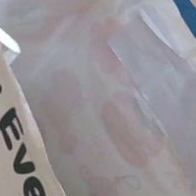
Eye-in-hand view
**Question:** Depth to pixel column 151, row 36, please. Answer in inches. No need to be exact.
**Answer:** Along the camera's viewing axis, pixel column 151, row 36 is 10 inches out.

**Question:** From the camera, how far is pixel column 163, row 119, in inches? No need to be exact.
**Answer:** The depth of pixel column 163, row 119 is 10 inches.

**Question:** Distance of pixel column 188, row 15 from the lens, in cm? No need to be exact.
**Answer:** In camera coordinates, pixel column 188, row 15 has a depth of 71 centimeters.

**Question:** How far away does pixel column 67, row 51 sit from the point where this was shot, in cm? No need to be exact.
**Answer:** Seen from the camera, pixel column 67, row 51 lies at a depth of 29 centimeters.

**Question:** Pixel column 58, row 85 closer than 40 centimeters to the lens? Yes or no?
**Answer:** yes

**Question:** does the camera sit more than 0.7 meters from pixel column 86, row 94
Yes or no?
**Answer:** no

